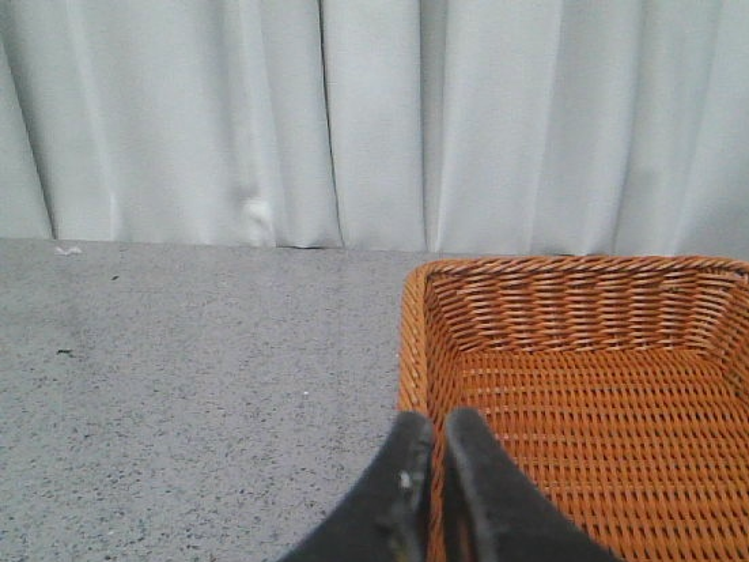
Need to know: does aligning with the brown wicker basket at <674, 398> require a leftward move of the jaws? nope
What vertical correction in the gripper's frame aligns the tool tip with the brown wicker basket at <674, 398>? down 12.7 centimeters
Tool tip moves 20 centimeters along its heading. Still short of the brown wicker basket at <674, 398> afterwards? yep
